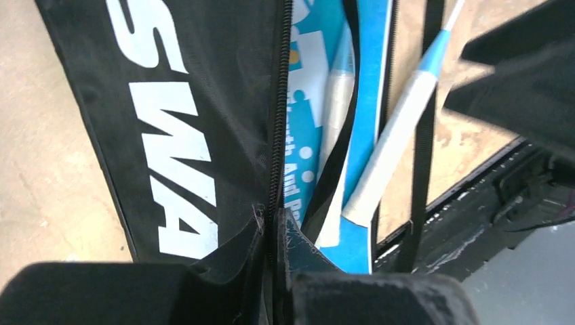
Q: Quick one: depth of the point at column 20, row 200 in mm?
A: 226 mm.
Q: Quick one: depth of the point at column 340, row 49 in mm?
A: 256 mm.
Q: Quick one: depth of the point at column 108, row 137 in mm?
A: 225 mm.
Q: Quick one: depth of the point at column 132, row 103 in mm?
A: 219 mm.
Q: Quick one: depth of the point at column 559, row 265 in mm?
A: 436 mm.
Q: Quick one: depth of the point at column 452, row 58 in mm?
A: 312 mm.
